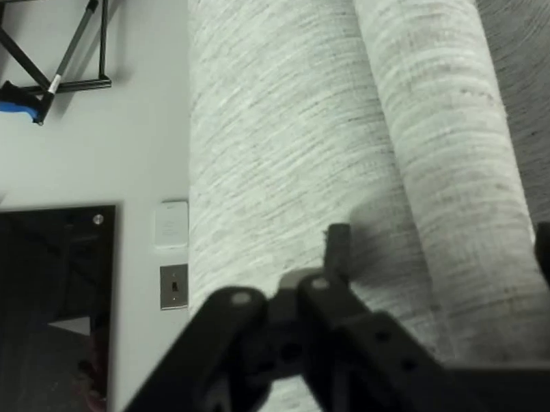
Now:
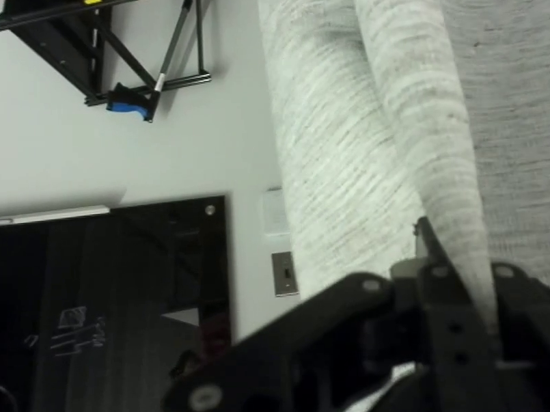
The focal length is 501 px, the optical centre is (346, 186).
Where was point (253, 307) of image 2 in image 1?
[135, 321]
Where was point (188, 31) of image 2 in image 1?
[90, 33]
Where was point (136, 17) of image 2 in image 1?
[31, 18]
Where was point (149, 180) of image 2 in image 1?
[36, 184]
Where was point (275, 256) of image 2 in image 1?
[163, 269]
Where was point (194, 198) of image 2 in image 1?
[82, 206]
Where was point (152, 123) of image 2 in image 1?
[42, 126]
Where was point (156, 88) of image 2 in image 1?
[49, 89]
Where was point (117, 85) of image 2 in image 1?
[6, 84]
